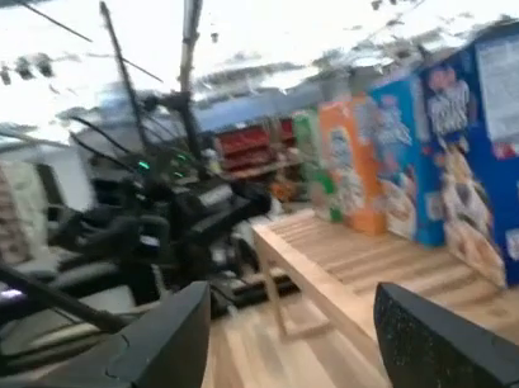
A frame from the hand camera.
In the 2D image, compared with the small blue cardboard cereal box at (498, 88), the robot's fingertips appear lower.
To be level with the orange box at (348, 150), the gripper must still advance 0.27 meters.
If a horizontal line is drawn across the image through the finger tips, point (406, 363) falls below it.
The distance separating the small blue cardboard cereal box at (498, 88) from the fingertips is 0.15 meters.
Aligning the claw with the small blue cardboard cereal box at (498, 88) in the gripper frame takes 0.10 meters to the right and 0.05 meters up.
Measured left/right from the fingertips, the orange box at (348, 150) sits 0.07 meters to the right.
